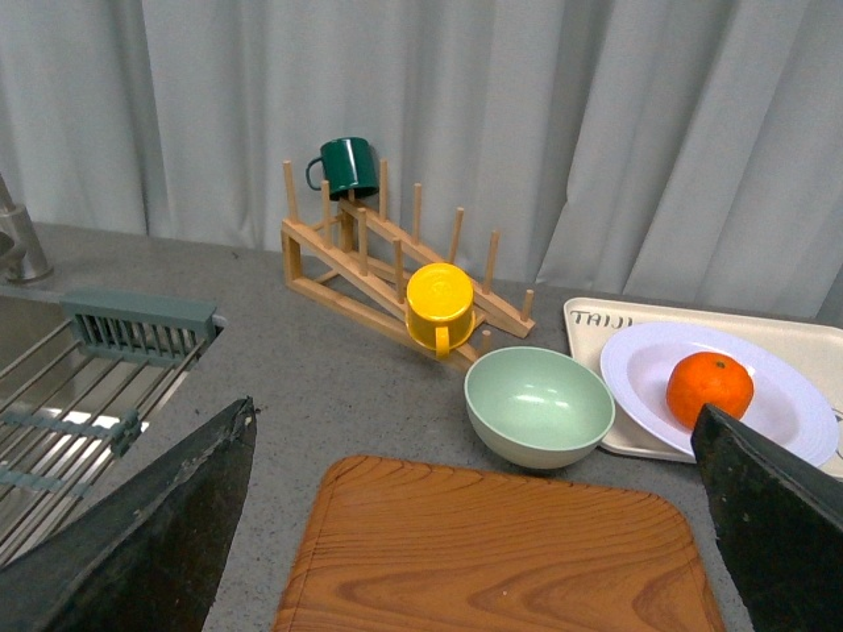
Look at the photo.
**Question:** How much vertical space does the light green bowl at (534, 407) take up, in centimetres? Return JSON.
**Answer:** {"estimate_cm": 5.5}

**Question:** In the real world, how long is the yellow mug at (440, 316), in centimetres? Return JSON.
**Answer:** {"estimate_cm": 9.8}

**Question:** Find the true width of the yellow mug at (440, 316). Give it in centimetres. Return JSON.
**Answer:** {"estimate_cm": 6.8}

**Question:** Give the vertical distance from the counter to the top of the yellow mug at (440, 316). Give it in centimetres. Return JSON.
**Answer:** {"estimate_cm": 11.7}

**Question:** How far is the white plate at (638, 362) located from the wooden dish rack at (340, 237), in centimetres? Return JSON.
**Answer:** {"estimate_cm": 42.6}

